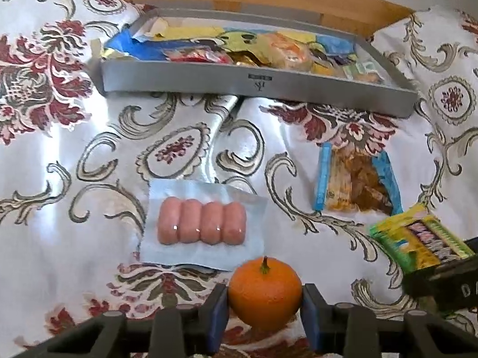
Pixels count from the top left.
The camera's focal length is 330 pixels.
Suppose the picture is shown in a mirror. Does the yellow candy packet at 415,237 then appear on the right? no
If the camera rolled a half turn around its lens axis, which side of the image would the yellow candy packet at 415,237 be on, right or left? left
